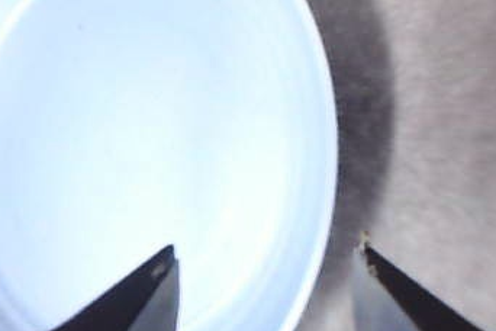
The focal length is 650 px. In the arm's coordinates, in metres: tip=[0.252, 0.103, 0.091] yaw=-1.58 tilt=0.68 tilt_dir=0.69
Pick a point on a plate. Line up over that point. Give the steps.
Plate: at (103, 124)
Spot straight below the gripper: (388, 269)
Offset right in the image ≈ -0.108 m
Offset up in the image ≈ 0.049 m
Image right, in the arm's axes = (cos(yaw), sin(yaw)) = (cos(-1.58), sin(-1.58)) = (-0.009, -1.000)
Image up, in the arm's axes = (-sin(yaw), cos(yaw)) = (1.000, -0.009)
Move = offset right * image right + offset up * image up = -0.108 * (-0.009, -1.000) + 0.049 * (1.000, -0.009) = (0.050, 0.108) m
Goal = tip + move = (0.252, 0.103) + (0.050, 0.108) = (0.302, 0.211) m
Length of the move = sqrt(0.050^2 + 0.108^2) = 0.119 m
Lined up before moving (within 0.02 m)? 0.119 >= 0.02, so no
